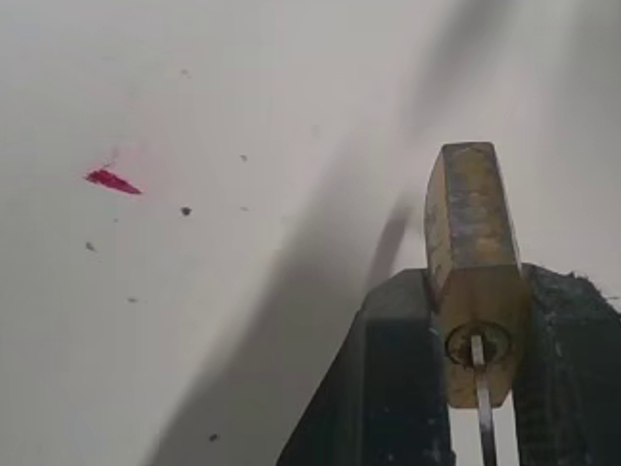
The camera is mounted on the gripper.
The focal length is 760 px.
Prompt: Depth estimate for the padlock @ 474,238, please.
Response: I'd say 8.7 centimetres.

